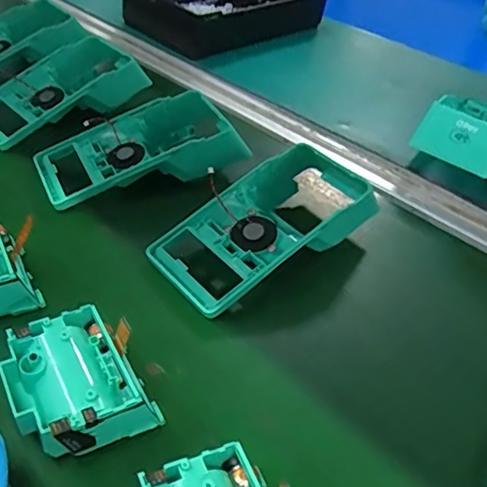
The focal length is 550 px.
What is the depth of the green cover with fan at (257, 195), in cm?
43.6
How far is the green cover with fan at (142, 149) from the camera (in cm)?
50.8
